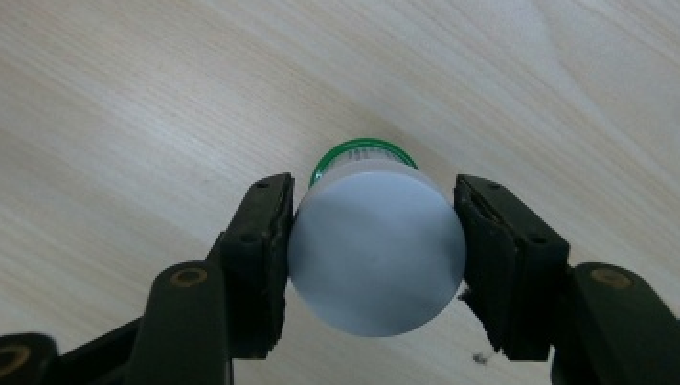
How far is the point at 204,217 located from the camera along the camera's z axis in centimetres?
17.0

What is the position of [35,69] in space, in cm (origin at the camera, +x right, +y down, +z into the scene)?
(-11.6, -4.7, 15.5)

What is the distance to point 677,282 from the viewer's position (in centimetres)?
17.6

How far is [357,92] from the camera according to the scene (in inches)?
6.22

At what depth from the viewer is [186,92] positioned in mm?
157

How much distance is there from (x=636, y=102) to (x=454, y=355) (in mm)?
125

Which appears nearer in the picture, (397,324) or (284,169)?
(397,324)

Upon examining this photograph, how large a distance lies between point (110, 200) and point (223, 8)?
89 mm

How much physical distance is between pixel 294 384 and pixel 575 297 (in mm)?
153

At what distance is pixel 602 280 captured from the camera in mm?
67

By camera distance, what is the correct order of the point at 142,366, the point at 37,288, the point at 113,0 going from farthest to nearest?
the point at 37,288, the point at 113,0, the point at 142,366

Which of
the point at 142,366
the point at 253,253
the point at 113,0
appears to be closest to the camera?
the point at 142,366

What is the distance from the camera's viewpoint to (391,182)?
7.9 cm

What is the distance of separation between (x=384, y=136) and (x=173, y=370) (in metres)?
0.126

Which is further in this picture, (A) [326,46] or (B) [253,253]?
(A) [326,46]

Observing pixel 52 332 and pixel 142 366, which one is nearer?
pixel 142 366

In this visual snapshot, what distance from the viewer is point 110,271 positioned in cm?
17.6

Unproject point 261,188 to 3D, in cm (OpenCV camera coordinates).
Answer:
(-1.8, -0.1, 9.5)

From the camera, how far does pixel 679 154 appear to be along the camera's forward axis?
0.162 meters

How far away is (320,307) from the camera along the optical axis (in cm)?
8.5

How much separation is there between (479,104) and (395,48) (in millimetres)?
39

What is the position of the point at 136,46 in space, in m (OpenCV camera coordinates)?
(-0.076, -0.055, 0.153)

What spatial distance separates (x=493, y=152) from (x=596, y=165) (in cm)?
4.1
